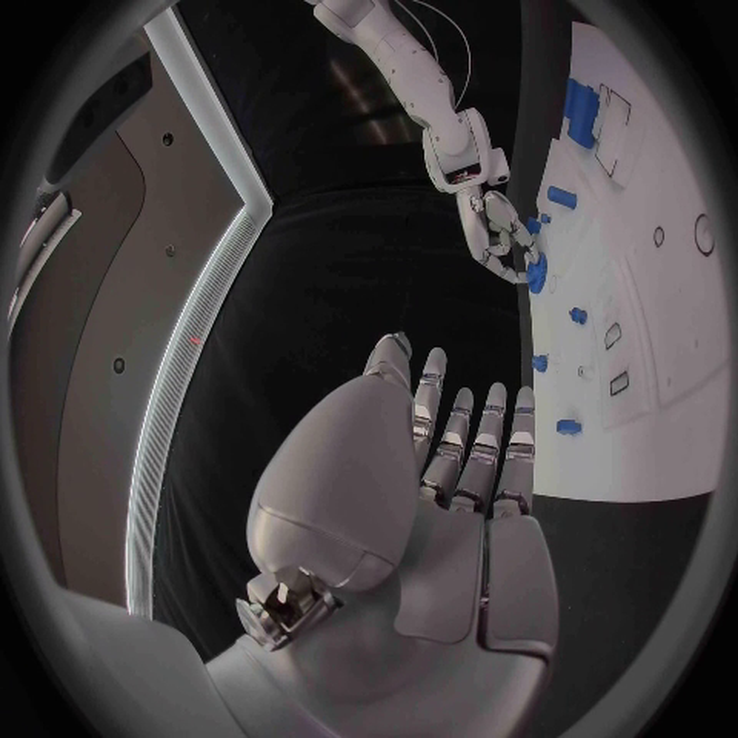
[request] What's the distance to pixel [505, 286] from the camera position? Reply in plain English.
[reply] Pixel [505, 286] sits about 60 cm away.
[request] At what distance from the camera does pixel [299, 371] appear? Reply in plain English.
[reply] I'd estimate 77 cm.
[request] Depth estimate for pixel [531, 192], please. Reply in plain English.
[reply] That's 31 cm.
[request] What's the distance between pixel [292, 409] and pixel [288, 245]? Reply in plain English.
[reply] Around 80 cm, point to point.
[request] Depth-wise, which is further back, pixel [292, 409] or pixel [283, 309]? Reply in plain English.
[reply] Farther: pixel [283, 309]
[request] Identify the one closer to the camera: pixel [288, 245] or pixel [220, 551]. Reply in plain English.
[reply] It's pixel [220, 551].
